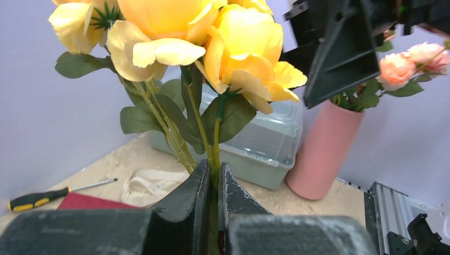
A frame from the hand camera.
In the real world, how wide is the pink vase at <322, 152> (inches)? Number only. 4
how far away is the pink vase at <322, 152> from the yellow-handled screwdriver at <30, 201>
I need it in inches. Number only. 26
